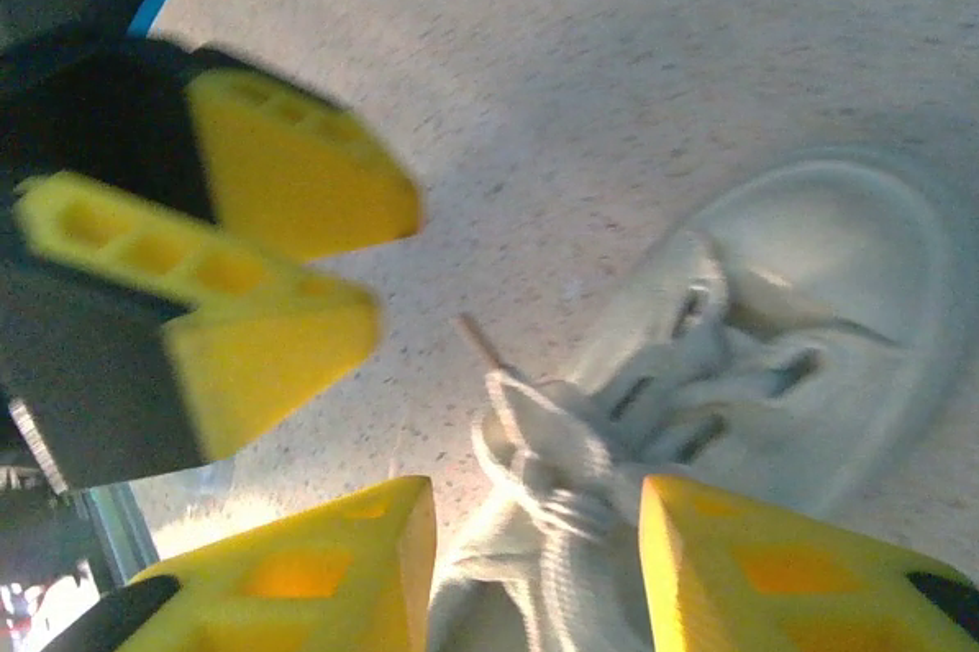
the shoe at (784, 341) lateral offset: right: 6.8 centimeters
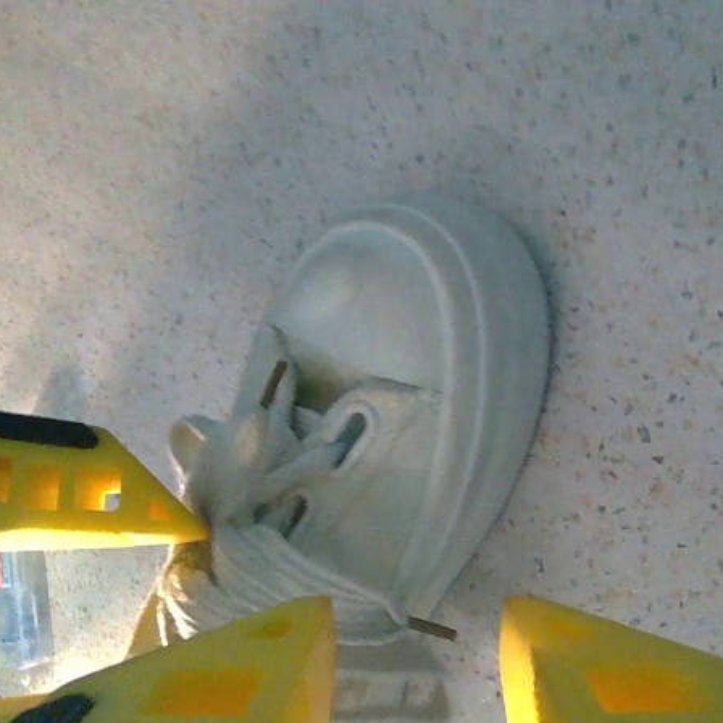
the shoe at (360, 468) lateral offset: left: 1.4 centimeters
